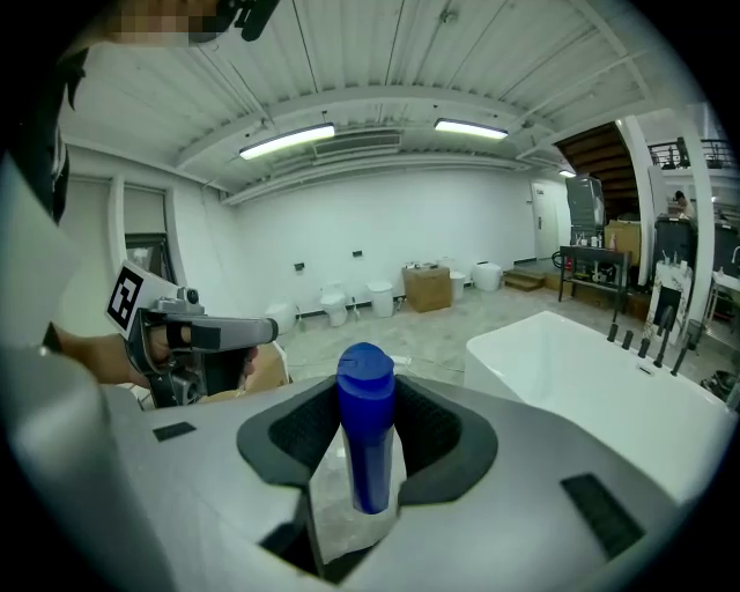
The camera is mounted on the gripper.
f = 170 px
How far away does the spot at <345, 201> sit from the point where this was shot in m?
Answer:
Around 2.94 meters.
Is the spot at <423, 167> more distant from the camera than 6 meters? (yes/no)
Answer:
No.
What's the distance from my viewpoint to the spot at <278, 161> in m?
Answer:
Around 2.29 meters.
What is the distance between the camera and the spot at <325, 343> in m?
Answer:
Around 2.24 meters.
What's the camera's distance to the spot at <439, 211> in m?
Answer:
Around 3.04 meters.
